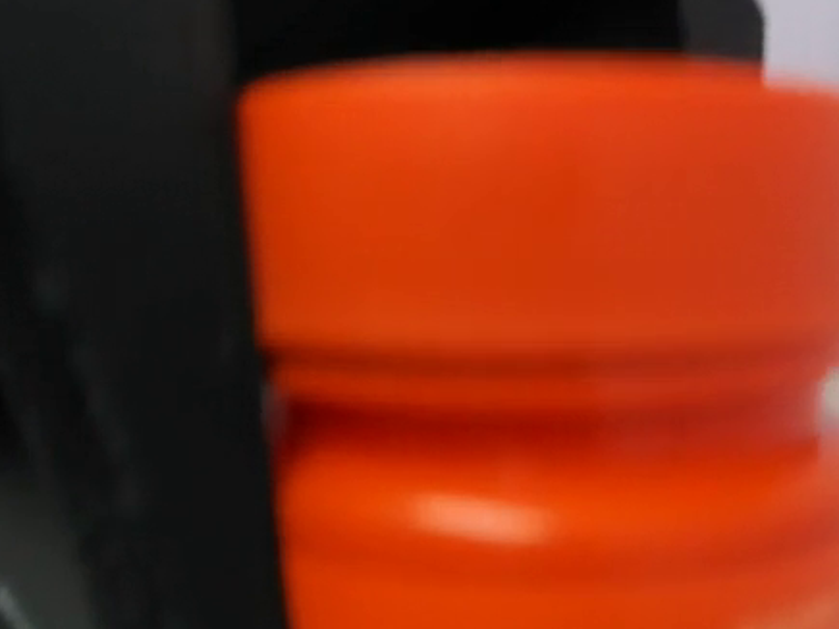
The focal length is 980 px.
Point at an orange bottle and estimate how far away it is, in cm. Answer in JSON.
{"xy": [564, 290], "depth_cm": 5.1}
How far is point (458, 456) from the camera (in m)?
0.055
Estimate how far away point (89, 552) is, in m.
0.055
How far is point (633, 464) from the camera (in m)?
0.055
